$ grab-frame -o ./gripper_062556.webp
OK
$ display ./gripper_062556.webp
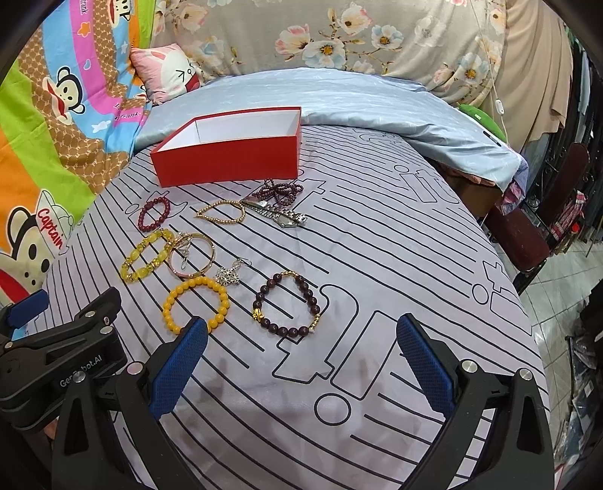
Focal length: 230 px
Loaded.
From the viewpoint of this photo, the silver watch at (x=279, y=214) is 26.9 cm away.
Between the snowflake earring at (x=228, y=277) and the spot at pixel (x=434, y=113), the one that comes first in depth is the snowflake earring at (x=228, y=277).
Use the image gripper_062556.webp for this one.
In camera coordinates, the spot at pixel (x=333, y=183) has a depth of 31.5 cm.
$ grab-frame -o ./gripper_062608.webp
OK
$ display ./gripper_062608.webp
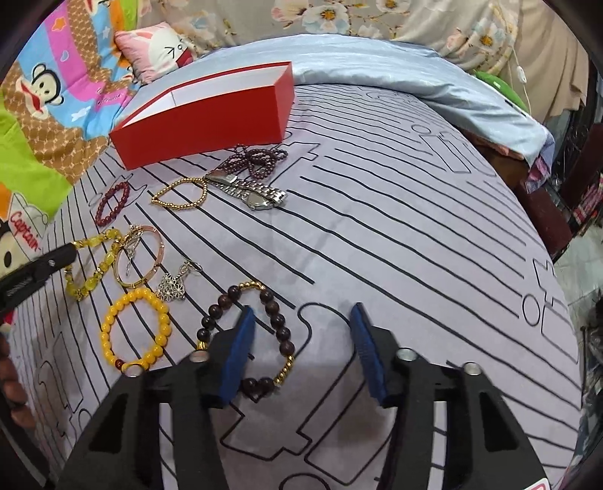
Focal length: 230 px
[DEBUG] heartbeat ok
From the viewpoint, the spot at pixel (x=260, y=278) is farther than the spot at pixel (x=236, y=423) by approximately 4.9 cm.
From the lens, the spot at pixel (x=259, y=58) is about 48.6 cm away.
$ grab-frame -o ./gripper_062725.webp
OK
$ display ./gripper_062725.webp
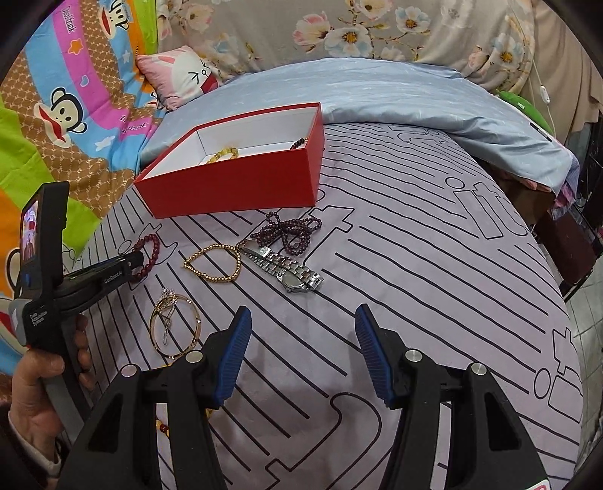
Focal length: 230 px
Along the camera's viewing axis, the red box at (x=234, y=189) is 23.0 cm out.
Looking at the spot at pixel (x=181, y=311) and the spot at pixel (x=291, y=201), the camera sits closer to the spot at pixel (x=181, y=311).
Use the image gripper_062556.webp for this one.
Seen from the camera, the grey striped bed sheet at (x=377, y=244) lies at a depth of 24.0 cm.
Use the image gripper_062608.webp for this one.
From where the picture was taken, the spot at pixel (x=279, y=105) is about 20.1 cm away.
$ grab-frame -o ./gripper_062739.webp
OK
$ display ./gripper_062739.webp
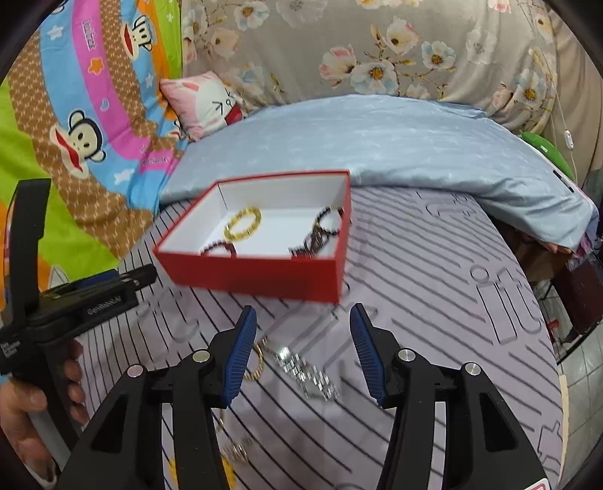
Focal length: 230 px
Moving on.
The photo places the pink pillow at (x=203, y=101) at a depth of 77.4 cm.
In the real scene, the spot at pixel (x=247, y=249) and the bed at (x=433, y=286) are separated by 24.6 cm, point to point.
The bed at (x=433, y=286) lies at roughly 22.6 cm from the camera.
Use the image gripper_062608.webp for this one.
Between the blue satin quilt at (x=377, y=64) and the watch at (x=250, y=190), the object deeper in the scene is the blue satin quilt.
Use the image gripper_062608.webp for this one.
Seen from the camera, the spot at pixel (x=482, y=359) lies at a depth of 9.8 cm.
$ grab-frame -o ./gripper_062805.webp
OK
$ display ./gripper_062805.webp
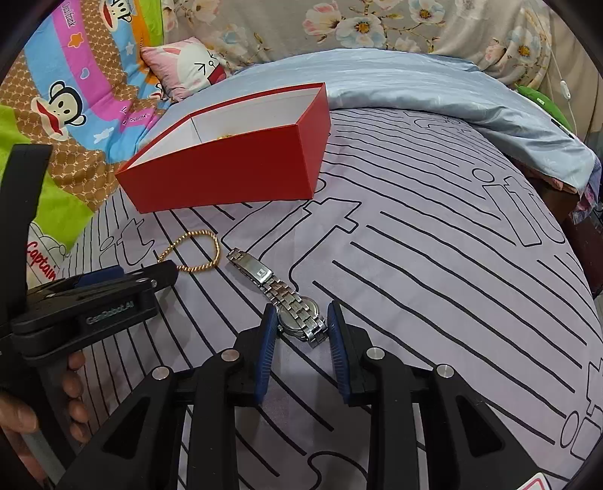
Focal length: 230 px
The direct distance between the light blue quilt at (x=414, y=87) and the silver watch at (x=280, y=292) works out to 44.0 cm.
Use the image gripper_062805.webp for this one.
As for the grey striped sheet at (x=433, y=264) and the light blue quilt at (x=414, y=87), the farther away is the light blue quilt.
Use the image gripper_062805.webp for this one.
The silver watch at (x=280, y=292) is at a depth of 13.5 cm.
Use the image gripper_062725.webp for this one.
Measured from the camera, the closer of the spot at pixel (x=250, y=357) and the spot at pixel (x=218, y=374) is the spot at pixel (x=218, y=374).
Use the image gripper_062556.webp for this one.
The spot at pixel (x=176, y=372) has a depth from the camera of 7.4 cm.
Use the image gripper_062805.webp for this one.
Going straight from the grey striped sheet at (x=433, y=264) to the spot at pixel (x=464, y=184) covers 10.5 cm.
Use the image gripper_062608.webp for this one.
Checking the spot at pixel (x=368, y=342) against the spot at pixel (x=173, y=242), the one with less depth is the spot at pixel (x=368, y=342).
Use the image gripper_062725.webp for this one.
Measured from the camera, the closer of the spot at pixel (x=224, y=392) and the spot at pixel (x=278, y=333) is the spot at pixel (x=224, y=392).
